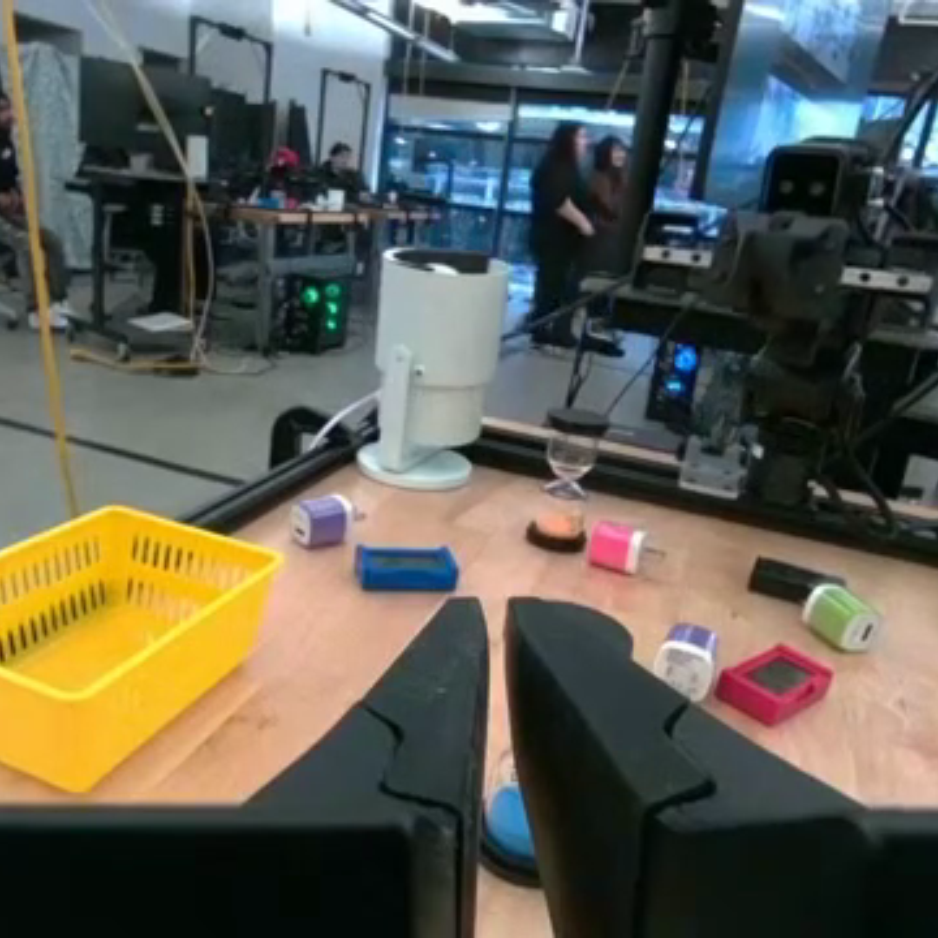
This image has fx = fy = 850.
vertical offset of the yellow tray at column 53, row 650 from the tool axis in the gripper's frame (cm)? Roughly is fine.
17 centimetres down
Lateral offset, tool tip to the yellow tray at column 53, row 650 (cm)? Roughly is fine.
19 centimetres to the left
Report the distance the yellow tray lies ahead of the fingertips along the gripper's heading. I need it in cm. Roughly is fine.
~26 centimetres
